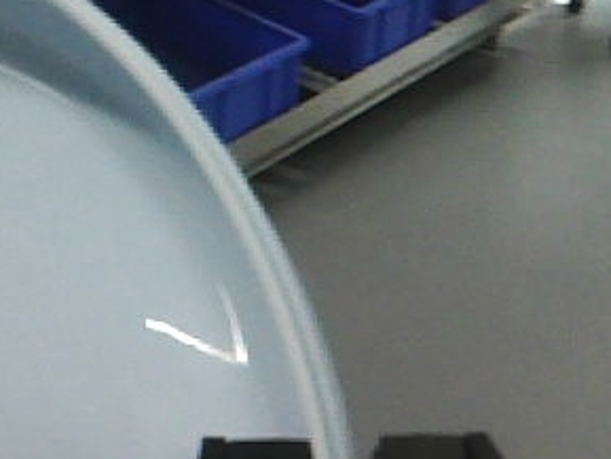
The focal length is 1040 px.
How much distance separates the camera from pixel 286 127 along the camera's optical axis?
2.352 m

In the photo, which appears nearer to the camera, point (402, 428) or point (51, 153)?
point (51, 153)

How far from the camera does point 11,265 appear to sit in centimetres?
17.0

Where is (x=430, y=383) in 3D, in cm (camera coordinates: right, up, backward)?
(20.6, -25.5, -172.0)

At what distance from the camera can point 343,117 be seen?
8.297 ft

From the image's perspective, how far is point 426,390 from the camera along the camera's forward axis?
67.14 inches

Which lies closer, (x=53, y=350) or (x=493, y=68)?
(x=53, y=350)

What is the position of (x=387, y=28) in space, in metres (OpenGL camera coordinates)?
(0.206, 0.501, -2.600)

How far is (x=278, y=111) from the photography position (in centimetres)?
232.4

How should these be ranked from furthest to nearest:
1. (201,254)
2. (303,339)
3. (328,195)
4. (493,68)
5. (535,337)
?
(493,68) → (328,195) → (535,337) → (201,254) → (303,339)

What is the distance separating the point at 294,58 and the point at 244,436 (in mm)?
2149

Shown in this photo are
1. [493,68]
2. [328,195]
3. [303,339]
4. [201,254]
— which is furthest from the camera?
[493,68]

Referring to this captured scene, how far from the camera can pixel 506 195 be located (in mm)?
2262

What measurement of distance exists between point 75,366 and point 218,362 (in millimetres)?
23

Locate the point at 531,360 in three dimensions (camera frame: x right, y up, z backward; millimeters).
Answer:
(382, -221, -1754)

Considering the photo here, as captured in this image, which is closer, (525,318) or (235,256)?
(235,256)

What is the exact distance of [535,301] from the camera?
1907 mm

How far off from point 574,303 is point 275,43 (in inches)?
35.01

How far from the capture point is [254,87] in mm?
2196

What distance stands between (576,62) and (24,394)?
9.463 feet

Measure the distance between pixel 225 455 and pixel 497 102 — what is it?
2.666 meters

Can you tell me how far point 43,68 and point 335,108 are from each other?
233.9cm

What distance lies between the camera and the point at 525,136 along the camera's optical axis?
2516 millimetres
